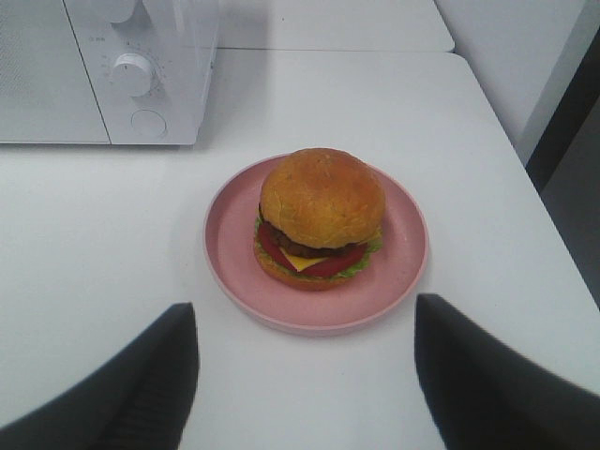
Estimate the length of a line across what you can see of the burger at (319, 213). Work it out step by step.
Actual size ≈ 12.0 cm
Edge pixels: (314, 289), (325, 148)
Size in the image = √((325 - 314)² + (289 - 148)²) = 141 px
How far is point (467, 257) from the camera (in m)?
0.451
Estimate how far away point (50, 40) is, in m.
0.431
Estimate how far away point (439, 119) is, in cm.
60.1
